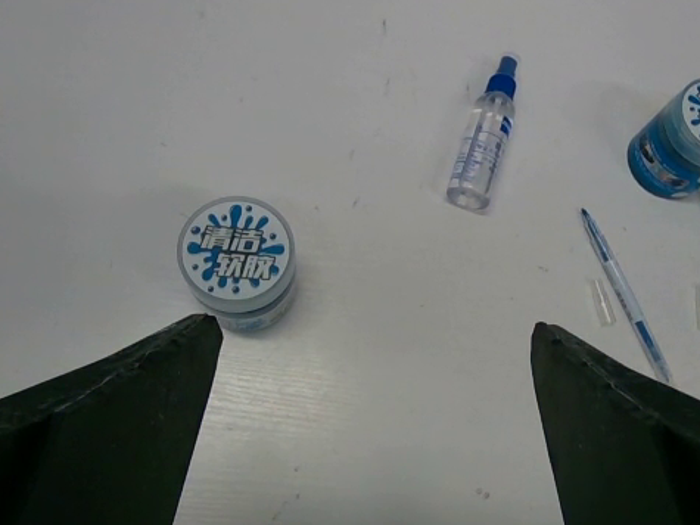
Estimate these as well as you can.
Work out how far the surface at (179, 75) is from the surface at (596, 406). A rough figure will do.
411 millimeters.

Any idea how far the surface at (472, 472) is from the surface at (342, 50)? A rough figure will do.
324 millimeters.

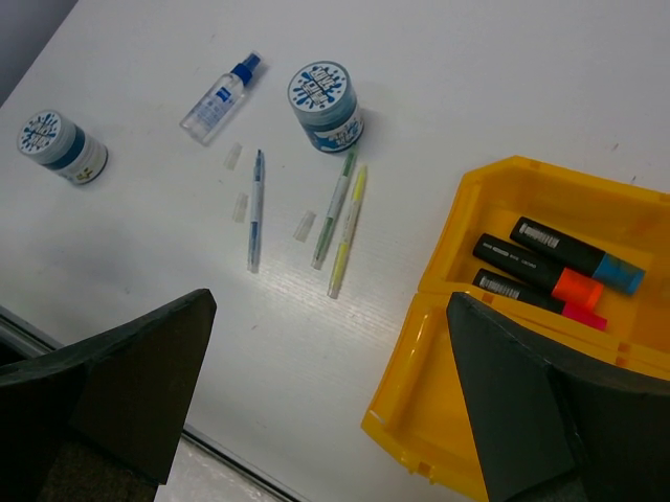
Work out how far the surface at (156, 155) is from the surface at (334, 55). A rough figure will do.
253 millimeters.

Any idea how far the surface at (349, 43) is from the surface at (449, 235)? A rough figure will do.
293 millimeters.

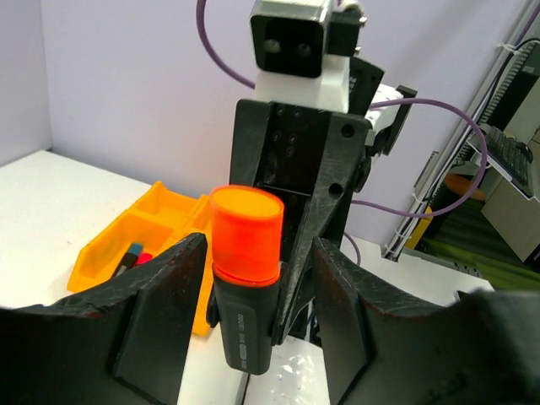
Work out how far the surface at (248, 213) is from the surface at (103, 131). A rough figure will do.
926 millimeters.

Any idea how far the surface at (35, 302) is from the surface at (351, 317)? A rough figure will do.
613 millimeters.

